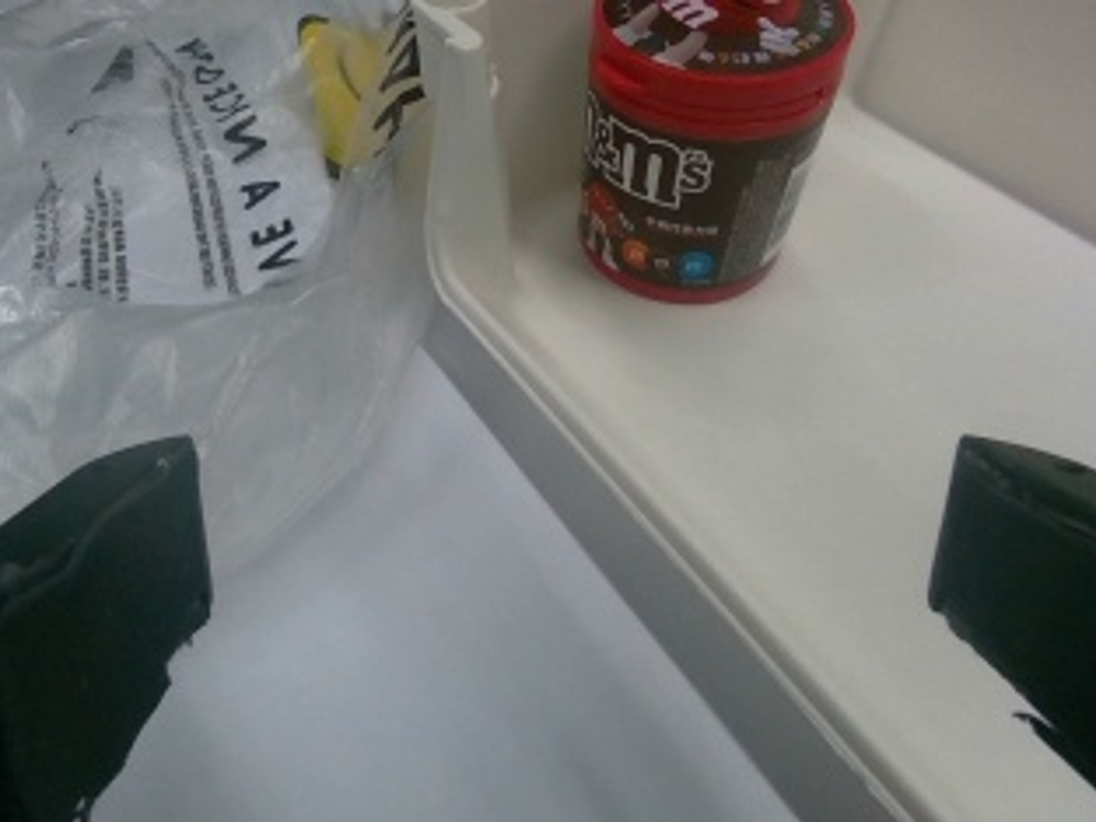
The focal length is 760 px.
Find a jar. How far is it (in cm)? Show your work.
Position in the image: (698, 148)
Edge pixels: (587, 141), (811, 155)
Size in pixels = √((811 - 587)² + (155 - 141)²) = 224 px
True size ≈ 5.7 cm
Depth = focal length × true size / size in pixels = 760 × 5.7 / 224 = 19.3 cm
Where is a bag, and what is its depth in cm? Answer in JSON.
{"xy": [26, 264], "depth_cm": 23.9}
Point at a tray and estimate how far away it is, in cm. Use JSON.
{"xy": [852, 435], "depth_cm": 20.2}
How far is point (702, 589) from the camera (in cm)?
15.6
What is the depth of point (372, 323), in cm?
17.7
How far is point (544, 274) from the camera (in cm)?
23.7
